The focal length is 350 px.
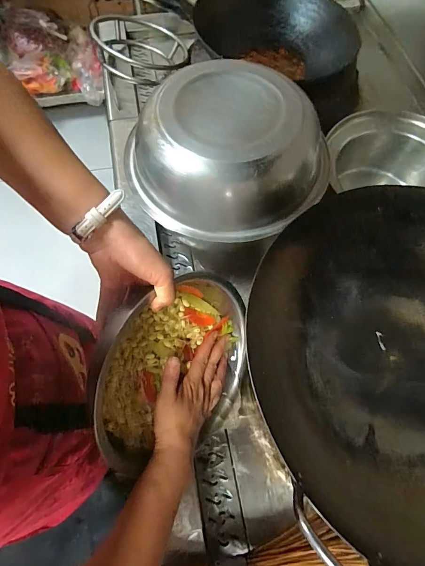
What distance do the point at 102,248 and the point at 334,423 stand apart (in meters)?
0.37

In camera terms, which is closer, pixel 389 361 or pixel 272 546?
pixel 272 546

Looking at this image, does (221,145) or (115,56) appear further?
(115,56)

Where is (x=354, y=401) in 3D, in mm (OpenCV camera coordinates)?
(199, 167, 492)

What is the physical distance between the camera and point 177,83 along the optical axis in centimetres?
54.0

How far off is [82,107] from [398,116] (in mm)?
1478

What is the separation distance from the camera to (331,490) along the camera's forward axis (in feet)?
1.29

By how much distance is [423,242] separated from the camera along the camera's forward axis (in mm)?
552

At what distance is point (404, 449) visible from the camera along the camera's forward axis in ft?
1.55

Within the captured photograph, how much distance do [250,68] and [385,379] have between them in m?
0.52

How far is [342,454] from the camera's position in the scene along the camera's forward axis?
44.0 centimetres

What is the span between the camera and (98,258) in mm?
341

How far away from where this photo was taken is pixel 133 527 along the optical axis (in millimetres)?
332

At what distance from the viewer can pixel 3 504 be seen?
34.6 centimetres

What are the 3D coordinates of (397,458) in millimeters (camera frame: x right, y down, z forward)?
(244, 233, 463)

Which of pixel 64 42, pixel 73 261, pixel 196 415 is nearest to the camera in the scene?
pixel 196 415

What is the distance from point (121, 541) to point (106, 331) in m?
0.20

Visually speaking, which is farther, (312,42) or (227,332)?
(312,42)

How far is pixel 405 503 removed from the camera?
1.400 ft

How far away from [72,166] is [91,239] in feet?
0.22

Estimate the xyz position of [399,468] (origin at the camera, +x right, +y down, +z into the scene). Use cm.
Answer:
(24.4, 24.2, 45.6)

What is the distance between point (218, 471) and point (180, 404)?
0.18 metres

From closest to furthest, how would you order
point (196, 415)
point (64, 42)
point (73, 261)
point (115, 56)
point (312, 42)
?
point (196, 415) → point (115, 56) → point (312, 42) → point (64, 42) → point (73, 261)
